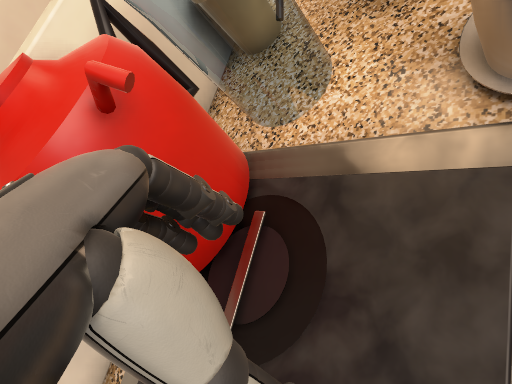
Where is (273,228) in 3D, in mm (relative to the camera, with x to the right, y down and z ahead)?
(19, 41, 418)

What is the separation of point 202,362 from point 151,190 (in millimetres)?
61

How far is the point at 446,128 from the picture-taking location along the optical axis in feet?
1.280

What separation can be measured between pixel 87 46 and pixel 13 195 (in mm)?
363

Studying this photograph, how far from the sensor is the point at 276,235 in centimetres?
40.5

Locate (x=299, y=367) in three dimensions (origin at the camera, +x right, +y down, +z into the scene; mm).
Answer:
(38, 154, 330)

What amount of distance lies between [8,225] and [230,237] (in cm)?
38.6

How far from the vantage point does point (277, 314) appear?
36.5 centimetres

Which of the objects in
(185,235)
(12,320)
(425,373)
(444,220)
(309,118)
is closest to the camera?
(12,320)

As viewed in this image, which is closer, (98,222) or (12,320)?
(12,320)

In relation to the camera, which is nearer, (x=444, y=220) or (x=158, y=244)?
(x=158, y=244)

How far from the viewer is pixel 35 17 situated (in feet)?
3.000

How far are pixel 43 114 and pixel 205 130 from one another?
0.156m

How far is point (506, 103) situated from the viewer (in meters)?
0.364

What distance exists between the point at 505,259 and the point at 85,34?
545 millimetres

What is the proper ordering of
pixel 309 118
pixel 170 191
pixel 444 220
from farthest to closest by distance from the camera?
pixel 309 118 > pixel 444 220 > pixel 170 191

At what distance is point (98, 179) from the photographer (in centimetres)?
8.7

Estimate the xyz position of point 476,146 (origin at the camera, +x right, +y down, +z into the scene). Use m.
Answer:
(0.194, -0.040, 0.330)

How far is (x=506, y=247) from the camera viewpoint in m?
0.278

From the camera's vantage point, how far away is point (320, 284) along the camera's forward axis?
352 millimetres

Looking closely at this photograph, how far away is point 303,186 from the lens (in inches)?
16.61

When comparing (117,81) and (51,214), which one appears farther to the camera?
(117,81)

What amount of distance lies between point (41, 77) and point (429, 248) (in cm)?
37.7
